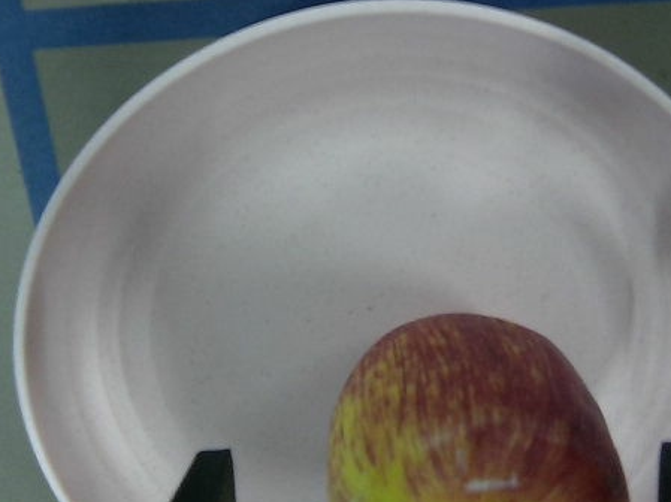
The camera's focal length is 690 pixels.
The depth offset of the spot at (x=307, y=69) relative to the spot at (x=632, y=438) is -3.9 centimeters.
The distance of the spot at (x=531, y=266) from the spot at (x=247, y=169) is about 8.3 centimeters.
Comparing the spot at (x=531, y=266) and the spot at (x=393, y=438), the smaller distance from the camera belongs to the spot at (x=393, y=438).
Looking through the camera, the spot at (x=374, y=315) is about 20.1 centimeters away.
